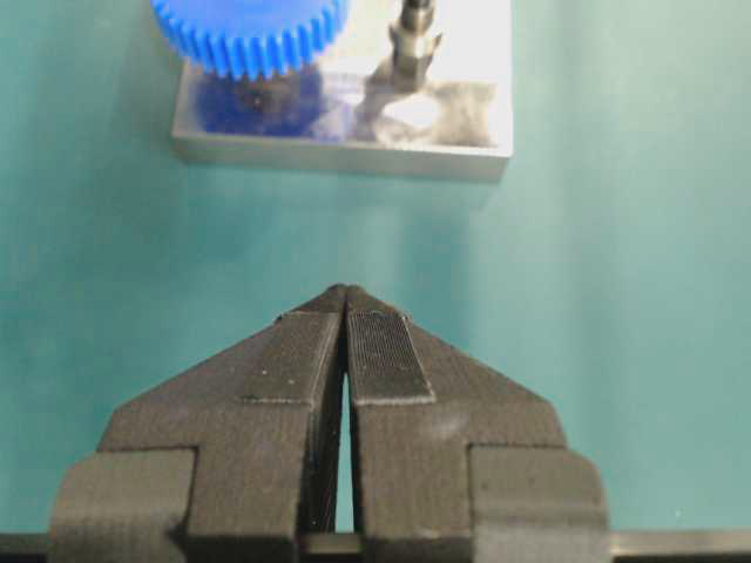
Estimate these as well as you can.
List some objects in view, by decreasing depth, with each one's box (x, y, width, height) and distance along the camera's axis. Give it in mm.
- silver metal base plate: [172, 0, 341, 181]; 333 mm
- metal shaft: [391, 0, 50, 89]; 315 mm
- blue plastic gear: [151, 0, 199, 80]; 281 mm

